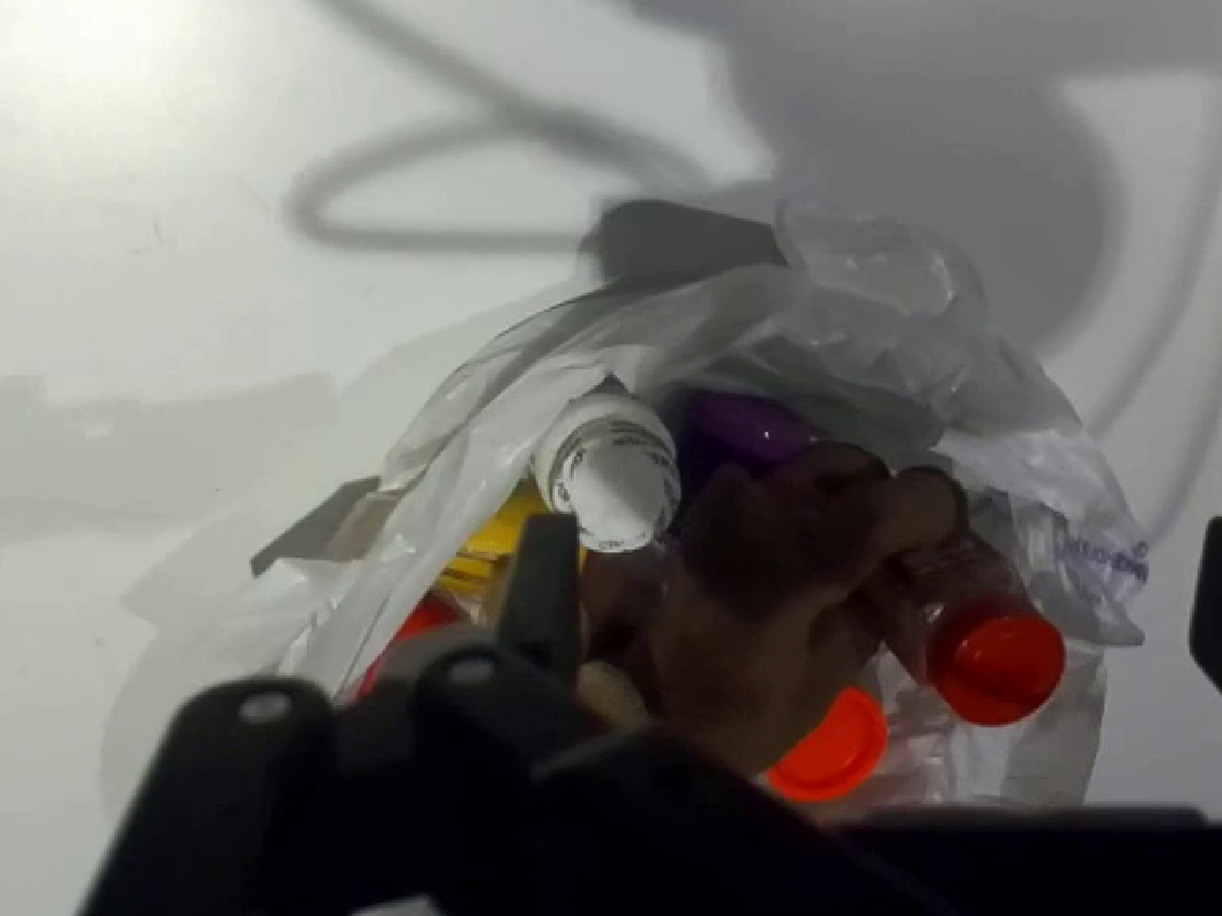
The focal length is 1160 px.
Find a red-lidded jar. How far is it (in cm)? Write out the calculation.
Location: (975, 642)
Opposite edges: (909, 555), (1029, 713)
Span in the image = sqrt((1029 - 909)^2 + (713 - 555)^2) = 198 px
Actual span ≈ 6.3 cm
Depth = focal length * actual span / span in the image = 1160 * 6.3 / 198 = 36.9 cm
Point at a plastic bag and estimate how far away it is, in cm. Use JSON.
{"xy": [849, 330], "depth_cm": 34.7}
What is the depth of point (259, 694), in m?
0.107
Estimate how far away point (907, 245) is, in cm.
35.9
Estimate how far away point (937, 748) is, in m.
0.425
